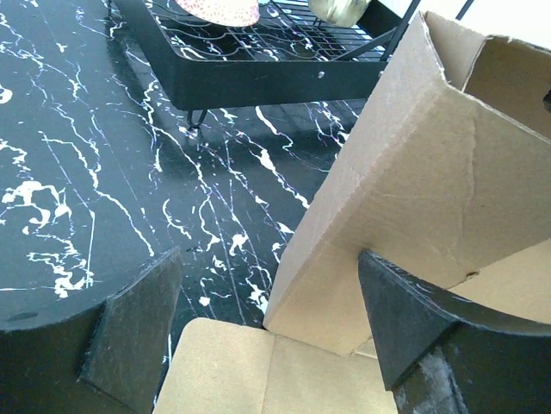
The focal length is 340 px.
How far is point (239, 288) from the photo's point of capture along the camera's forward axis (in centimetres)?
23.3

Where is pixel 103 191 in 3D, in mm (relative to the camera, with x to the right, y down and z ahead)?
(-130, -14, 251)

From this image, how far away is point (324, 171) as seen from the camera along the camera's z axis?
34.1 cm

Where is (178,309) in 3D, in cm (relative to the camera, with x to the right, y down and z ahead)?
(-6.2, 6.3, 21.2)

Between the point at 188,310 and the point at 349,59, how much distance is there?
30.8 cm

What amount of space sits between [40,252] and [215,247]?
0.111 metres

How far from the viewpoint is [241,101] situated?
12.85 inches

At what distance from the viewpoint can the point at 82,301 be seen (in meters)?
0.082

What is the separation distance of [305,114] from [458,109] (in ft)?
1.035

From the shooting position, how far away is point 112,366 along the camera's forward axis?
0.084 m

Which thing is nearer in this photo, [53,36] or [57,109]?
[57,109]

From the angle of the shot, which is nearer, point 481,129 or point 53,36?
point 481,129

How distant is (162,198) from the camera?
26.2cm

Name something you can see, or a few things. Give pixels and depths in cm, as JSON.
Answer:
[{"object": "raised wall", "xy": [387, 191], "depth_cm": 12.1}]

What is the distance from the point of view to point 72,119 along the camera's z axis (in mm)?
286

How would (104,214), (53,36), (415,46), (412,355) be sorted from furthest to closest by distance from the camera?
(53,36), (104,214), (415,46), (412,355)

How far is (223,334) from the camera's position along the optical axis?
0.209 meters

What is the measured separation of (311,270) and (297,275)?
0.47 inches
